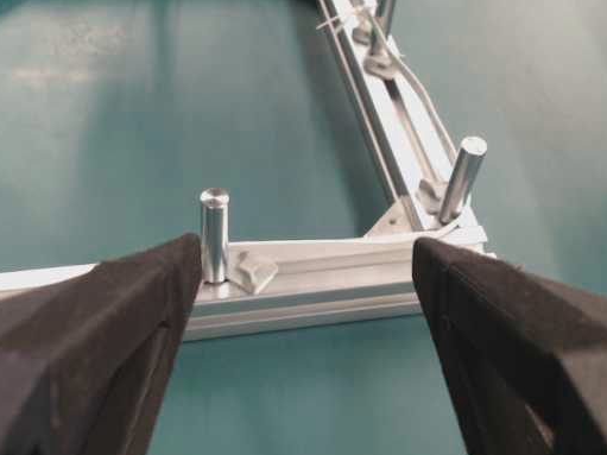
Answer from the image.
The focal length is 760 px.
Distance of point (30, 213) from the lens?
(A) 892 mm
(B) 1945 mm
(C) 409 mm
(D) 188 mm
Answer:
(C)
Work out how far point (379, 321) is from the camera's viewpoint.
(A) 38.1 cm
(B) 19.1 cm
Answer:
(A)
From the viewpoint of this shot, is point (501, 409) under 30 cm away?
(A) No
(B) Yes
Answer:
(B)
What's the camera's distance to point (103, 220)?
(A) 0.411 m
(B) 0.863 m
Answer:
(A)
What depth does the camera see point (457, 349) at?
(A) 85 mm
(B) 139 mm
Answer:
(B)
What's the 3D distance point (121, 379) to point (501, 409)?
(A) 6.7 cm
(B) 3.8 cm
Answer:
(A)
